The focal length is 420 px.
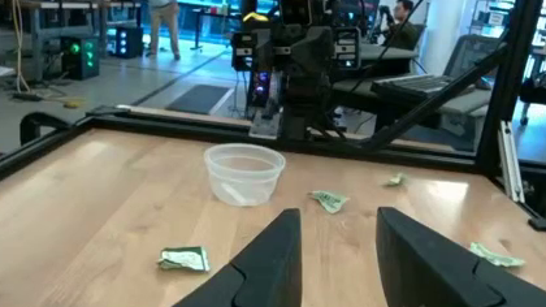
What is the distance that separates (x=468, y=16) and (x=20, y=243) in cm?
505.8

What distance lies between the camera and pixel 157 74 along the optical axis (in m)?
5.144

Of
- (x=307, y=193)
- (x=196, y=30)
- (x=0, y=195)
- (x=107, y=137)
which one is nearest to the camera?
(x=0, y=195)

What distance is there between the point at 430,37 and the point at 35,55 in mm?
4358

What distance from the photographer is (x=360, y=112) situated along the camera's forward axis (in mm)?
1182

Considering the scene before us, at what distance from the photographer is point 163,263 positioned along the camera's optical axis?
1.335 ft

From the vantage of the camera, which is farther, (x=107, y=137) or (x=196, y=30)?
(x=196, y=30)

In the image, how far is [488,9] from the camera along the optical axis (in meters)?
4.397

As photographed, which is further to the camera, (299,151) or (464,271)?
(299,151)

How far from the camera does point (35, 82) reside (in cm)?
454.0

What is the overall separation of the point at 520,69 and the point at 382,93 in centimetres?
39.5

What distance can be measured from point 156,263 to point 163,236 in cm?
5.1

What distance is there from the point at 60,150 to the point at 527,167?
2.716 ft

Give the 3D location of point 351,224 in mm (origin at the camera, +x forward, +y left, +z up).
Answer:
(528, -100, -89)

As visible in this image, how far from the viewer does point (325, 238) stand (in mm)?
486

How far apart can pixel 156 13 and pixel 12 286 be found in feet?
16.870

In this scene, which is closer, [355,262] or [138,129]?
[355,262]

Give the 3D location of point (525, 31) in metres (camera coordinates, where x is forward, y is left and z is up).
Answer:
(0.677, -0.426, 0.205)

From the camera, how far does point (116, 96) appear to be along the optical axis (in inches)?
167.83

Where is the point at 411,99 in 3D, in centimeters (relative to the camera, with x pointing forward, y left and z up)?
(100.8, -33.9, 13.2)

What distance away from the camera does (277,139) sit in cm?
77.7

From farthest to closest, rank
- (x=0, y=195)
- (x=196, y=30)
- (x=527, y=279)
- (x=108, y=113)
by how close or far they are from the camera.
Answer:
(x=196, y=30), (x=108, y=113), (x=0, y=195), (x=527, y=279)

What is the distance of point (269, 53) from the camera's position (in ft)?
1.917
